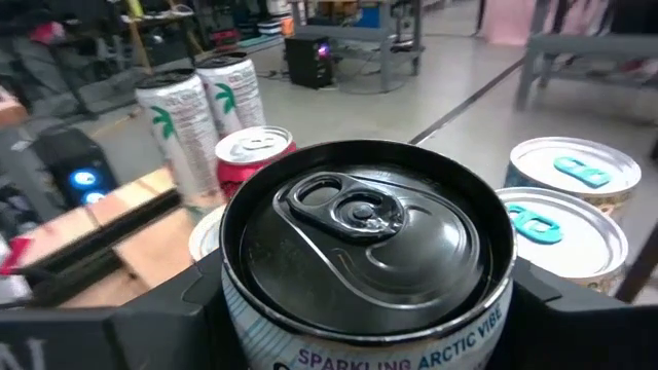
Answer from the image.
<question>distance camera the white can located at column 365, row 258
Measure in mm. Number only.</question>
<answer>69</answer>
<question>camera to pixel column 358, row 244 distance pls
Measure in mm. Number only.</question>
<answer>71</answer>
<question>I'm trying to tell which is farther from the camera, pixel column 123, row 231 or pixel column 419, row 122.</question>
<answer>pixel column 419, row 122</answer>
<question>Between pixel column 63, row 153 and pixel column 59, row 62, which is at greater depth?</question>
<answer>pixel column 59, row 62</answer>
<question>What is the direct line distance between pixel column 419, row 122 and the white can located at column 365, row 258? Measure in mm. Number only.</question>
<answer>2565</answer>
<question>Which of these is closer to the viewer: pixel column 51, row 301 or pixel column 17, row 35?</question>
<answer>pixel column 51, row 301</answer>
<question>What distance is there between pixel column 358, row 244 and pixel column 59, row 62? Measure in mm. Number only.</question>
<answer>4313</answer>
<question>Please determine how far apart pixel column 123, row 231 and pixel column 63, row 153 are. Measure in mm. Number only.</question>
<answer>1461</answer>
